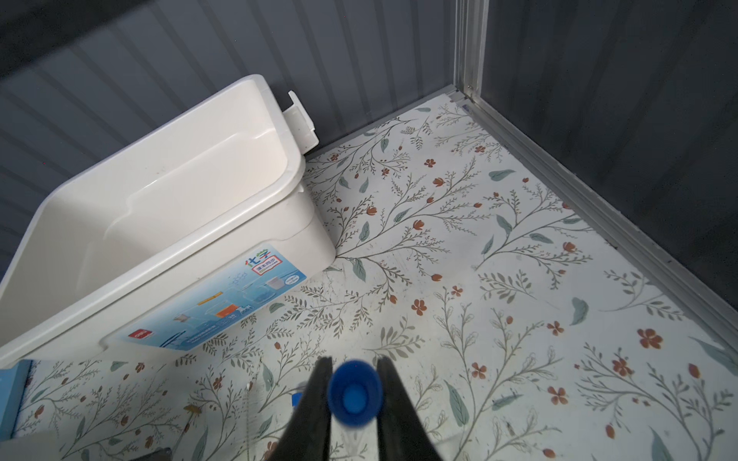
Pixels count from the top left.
Operator: Need the closer of the surface at (177,270) and the surface at (291,355) to the camera.
Robot: It's the surface at (177,270).
Operator: Please determine whether the blue-capped test tube at pixel (353,393) is closer to the camera than the surface at (313,109). True or false?
Robot: True.
Operator: Could you check which is nearer to the camera, the surface at (167,108) or the surface at (492,334)?
Robot: The surface at (492,334) is closest.
